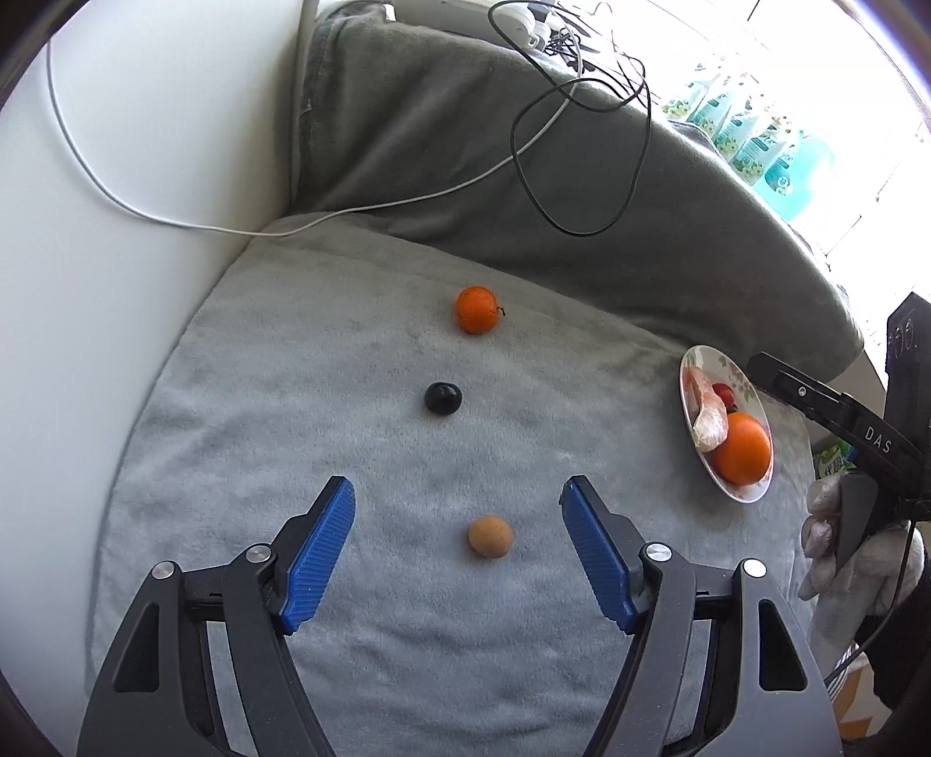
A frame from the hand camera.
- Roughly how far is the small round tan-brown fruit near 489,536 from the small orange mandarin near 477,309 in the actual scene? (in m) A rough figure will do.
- 0.16m
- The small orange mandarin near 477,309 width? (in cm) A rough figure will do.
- 3cm
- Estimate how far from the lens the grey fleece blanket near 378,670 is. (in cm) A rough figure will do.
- 15cm
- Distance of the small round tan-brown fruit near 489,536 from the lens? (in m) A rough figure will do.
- 0.19m
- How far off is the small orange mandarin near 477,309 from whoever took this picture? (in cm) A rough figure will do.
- 26cm
